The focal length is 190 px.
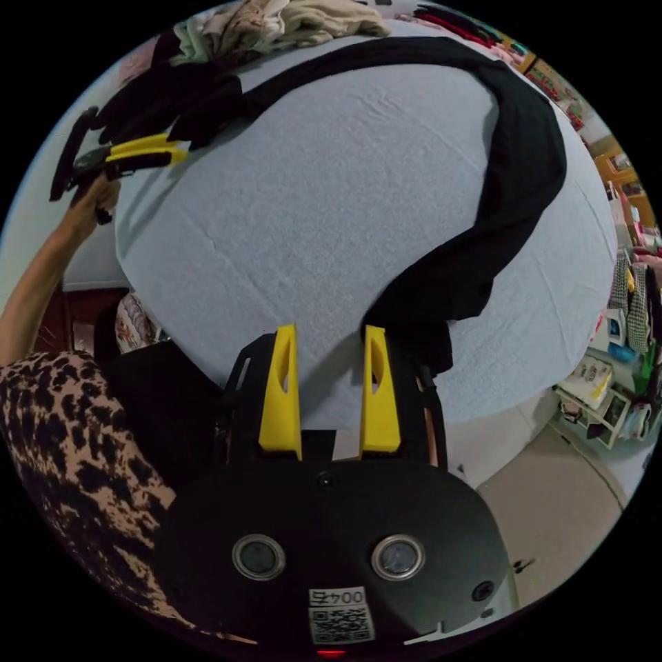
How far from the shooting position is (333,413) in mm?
318

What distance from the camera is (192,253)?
28.7 cm

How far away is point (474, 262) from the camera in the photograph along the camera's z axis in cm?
21.6

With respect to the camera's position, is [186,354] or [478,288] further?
[186,354]

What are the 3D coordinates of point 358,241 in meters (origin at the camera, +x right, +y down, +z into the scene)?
(0.037, -0.134, 0.247)

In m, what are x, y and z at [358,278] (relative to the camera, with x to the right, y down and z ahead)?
(0.037, -0.082, 0.259)

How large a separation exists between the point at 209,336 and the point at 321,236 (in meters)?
0.262

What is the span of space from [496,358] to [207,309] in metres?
0.505

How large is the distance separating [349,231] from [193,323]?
325mm

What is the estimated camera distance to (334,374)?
0.978 feet

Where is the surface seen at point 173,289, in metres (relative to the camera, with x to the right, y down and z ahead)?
(-0.322, -0.099, 0.312)

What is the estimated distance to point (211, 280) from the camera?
0.293 metres

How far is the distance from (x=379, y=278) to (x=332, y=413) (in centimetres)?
22.8

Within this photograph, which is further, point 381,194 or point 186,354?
point 186,354

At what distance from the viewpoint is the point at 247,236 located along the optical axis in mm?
266

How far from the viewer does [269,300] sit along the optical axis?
11.22 inches

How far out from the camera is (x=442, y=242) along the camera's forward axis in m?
0.230

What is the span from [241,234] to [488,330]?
1.381 feet

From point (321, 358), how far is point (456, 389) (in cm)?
22.8

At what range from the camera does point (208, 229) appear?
0.894 feet
